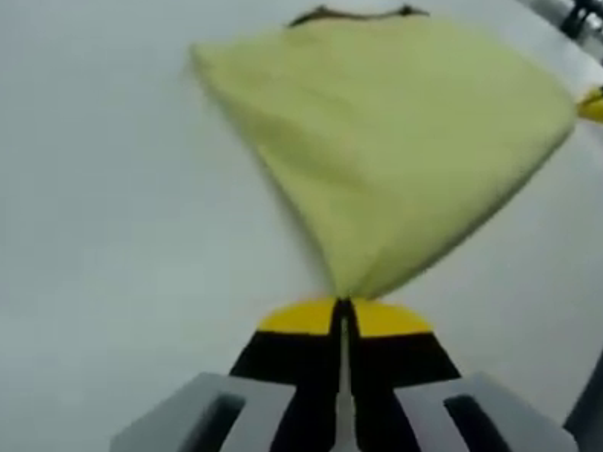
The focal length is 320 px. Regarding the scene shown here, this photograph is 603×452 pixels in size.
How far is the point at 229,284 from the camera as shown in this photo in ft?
0.44

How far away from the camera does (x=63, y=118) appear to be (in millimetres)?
159

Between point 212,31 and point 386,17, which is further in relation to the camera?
point 386,17

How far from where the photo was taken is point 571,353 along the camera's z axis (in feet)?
0.42

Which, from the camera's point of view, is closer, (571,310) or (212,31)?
(571,310)

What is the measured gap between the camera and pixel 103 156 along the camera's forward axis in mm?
152

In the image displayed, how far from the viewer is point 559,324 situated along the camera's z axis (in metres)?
0.14

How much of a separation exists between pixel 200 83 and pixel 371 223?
0.14m

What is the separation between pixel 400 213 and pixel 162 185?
0.12 m

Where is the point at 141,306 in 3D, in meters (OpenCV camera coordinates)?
(-0.066, 0.036, 0.121)

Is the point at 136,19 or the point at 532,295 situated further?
the point at 136,19

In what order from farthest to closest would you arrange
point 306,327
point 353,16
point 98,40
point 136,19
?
point 353,16, point 136,19, point 98,40, point 306,327

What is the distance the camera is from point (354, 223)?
0.479 feet

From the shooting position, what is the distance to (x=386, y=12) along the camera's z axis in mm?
286

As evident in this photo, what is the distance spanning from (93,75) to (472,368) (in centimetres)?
28.8

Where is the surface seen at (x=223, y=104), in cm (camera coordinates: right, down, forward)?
(-4.9, -7.2, 18.4)

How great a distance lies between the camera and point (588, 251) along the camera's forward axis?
6.57 inches

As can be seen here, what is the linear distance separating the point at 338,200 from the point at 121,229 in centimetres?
10.4

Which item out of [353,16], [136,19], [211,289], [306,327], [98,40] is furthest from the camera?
[353,16]

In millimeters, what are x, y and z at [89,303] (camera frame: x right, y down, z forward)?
(-91, 37, 115)

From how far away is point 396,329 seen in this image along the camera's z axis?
0.10 meters

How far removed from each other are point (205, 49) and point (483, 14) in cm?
48.1

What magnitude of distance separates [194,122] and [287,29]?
12.6 centimetres
